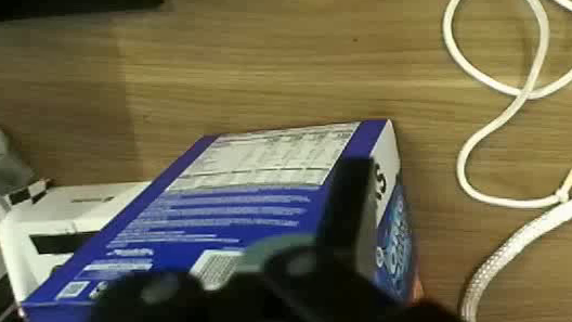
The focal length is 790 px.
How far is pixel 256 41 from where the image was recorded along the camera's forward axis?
0.629 meters

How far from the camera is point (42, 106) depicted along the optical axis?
2.373 feet

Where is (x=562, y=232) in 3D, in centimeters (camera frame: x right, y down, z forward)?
(22.3, 6.0, 62.3)

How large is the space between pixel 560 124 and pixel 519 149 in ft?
0.128

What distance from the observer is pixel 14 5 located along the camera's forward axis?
0.671 m

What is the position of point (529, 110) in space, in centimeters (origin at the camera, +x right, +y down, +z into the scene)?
(18.3, -3.7, 58.2)

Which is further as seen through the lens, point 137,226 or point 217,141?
point 217,141

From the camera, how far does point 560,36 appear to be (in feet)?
1.792

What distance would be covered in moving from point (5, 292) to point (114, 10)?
26.7 cm

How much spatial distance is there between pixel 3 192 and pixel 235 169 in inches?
9.22

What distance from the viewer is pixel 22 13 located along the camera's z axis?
673mm

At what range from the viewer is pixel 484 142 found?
0.608 m

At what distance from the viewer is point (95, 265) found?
519 millimetres

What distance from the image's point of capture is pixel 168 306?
0.111m

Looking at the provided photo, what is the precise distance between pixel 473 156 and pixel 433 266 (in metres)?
0.112

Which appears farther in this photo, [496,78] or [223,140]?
[223,140]

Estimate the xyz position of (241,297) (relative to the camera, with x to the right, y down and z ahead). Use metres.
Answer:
(-0.006, 0.019, 0.121)

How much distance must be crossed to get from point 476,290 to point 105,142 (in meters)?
0.338

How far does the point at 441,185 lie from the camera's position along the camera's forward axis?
63.8cm

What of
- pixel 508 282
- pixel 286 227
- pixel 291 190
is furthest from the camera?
pixel 508 282

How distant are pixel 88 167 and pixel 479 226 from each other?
1.124 ft

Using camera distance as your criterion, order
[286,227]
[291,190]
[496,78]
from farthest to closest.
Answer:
1. [496,78]
2. [291,190]
3. [286,227]

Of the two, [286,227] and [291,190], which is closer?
[286,227]
